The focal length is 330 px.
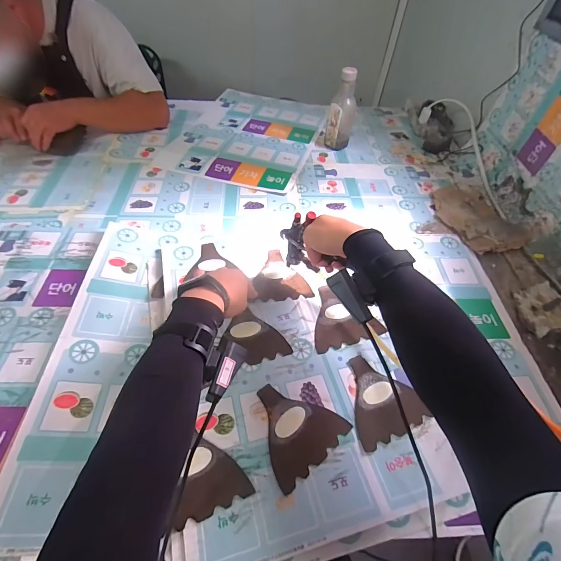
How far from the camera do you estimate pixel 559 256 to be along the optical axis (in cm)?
62.8

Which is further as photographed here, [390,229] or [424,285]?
[390,229]

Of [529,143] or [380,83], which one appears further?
[380,83]

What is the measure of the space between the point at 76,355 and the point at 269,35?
1.469 m

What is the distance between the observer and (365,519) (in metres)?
0.394

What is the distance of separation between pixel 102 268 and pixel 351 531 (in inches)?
21.83

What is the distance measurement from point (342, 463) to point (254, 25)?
63.07 inches

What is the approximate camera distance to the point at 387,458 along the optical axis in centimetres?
43.9

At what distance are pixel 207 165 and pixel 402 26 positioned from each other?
3.401 feet

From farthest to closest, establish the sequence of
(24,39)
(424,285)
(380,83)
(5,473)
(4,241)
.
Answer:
(380,83)
(24,39)
(4,241)
(5,473)
(424,285)

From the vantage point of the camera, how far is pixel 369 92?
1477 millimetres

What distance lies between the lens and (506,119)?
0.773 metres

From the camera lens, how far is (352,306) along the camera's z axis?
0.391 metres

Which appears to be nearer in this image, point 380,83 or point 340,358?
point 340,358

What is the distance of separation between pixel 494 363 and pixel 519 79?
0.736 m

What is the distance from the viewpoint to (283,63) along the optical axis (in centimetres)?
146.9

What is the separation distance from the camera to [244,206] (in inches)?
29.89

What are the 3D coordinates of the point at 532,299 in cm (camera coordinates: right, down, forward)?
(45.8, 3.5, 60.2)

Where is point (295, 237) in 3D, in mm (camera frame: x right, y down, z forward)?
(24, -70, 536)

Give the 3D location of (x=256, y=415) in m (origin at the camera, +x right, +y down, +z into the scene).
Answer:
(-0.033, 0.190, 0.464)

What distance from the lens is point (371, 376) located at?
0.504 metres

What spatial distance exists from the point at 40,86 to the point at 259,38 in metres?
0.901

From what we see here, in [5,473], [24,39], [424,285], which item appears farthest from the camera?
[24,39]
